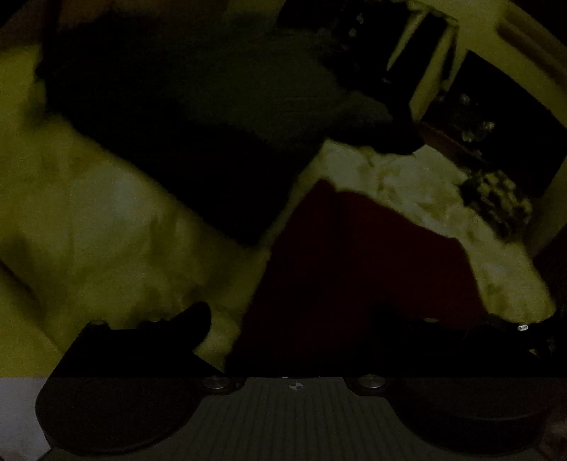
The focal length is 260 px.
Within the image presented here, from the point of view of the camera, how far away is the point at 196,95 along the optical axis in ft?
0.463

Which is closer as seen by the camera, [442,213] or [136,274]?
[136,274]

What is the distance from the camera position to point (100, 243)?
9.8 centimetres

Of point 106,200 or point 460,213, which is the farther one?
point 460,213

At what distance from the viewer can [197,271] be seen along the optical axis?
0.145 metres

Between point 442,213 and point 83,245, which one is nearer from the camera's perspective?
point 83,245

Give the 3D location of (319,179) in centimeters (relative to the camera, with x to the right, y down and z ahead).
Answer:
(3.1, -7.7, 31.5)

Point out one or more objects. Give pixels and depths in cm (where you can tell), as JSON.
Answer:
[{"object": "large dark blanket", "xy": [198, 117]}, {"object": "pale bedspread", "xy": [106, 220], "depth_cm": 10.5}, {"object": "checkered cloth", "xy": [496, 199], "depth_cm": 57.4}, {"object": "folded dark red garment", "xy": [358, 270]}]

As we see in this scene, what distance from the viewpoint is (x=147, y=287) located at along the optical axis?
115 mm

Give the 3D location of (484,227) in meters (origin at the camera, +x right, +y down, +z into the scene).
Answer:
(0.501, -0.043, 0.563)

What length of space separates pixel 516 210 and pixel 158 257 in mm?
799

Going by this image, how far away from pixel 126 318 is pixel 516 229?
0.827m

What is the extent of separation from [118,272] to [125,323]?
0.024 metres

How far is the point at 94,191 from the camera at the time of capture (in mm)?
106

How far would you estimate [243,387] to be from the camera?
60 mm

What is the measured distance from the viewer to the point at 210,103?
0.145 meters

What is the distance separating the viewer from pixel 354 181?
0.373 metres

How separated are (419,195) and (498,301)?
0.289m
